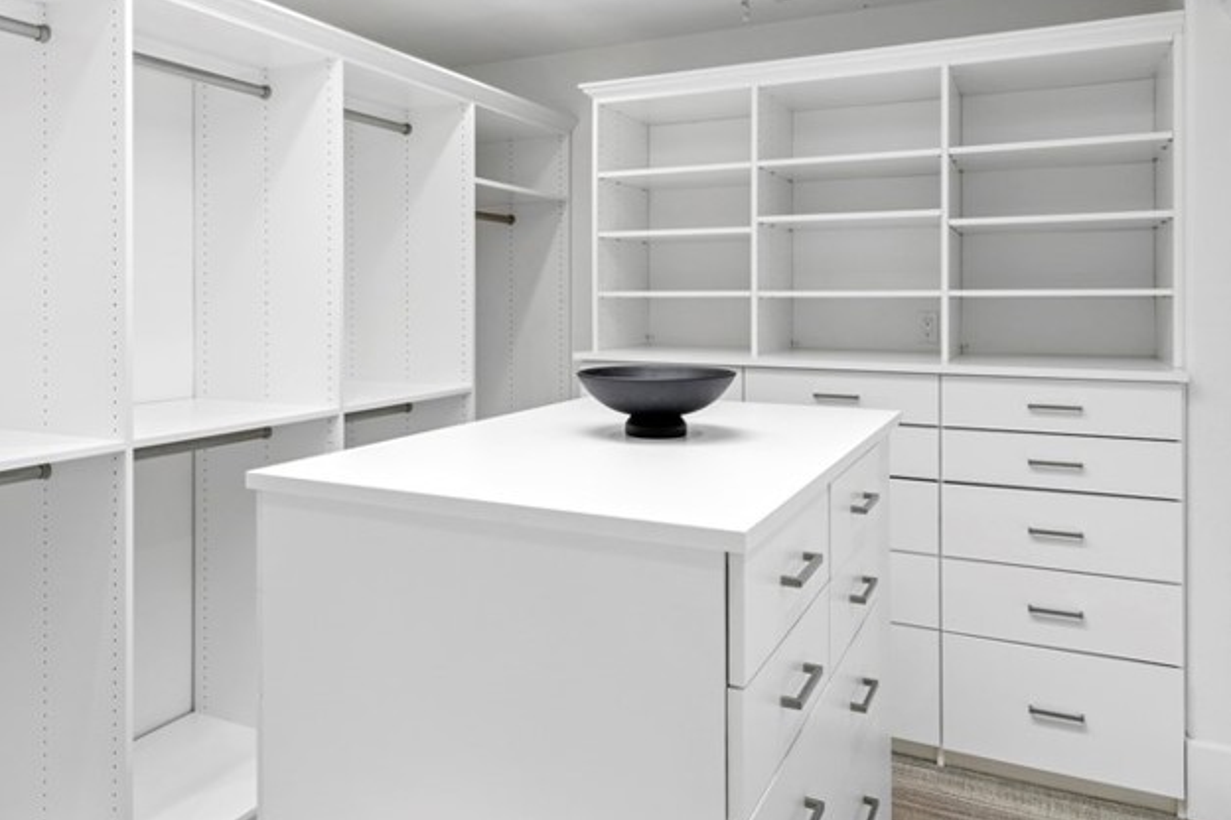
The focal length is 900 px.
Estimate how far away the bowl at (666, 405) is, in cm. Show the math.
Opposite edges: (576, 375), (736, 375)
True size ≈ 31.1 cm
Size in the image = 736 - 576 = 160 px
Distance from the camera = focal length * true size / size in the image = 900 * 31.1 / 160 = 174.9 cm
